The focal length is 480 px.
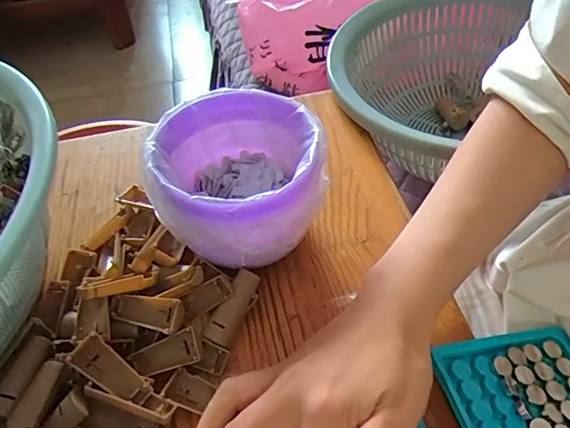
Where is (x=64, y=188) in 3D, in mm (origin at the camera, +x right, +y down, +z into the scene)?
(-188, -22, 412)

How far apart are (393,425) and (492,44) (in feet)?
1.646

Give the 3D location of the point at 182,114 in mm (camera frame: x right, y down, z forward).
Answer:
(-70, -68, 330)

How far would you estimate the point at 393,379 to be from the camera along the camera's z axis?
0.765ft

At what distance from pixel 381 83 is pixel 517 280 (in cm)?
31.8

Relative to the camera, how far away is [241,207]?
27.4cm

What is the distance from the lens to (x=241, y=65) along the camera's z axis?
2.446 ft

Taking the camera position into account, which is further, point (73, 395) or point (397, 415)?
point (73, 395)

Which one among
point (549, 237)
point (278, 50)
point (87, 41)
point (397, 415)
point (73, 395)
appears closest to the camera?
point (397, 415)

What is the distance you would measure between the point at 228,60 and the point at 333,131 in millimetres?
423

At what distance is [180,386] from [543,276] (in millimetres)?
242

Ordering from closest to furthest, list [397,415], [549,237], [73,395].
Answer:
[397,415] → [73,395] → [549,237]

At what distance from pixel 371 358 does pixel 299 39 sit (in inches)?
17.92

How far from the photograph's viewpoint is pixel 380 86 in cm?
56.6

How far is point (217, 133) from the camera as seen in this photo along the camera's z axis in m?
0.356

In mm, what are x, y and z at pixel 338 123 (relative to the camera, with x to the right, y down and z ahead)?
(49, -84, 445)

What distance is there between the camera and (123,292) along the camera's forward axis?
0.317 m

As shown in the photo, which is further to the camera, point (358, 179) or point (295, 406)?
point (358, 179)

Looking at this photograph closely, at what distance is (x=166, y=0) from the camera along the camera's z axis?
1.768 meters

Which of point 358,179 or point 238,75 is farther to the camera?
point 238,75

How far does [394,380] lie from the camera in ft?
0.765

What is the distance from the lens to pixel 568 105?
10.80 inches

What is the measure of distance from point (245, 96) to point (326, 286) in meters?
0.144
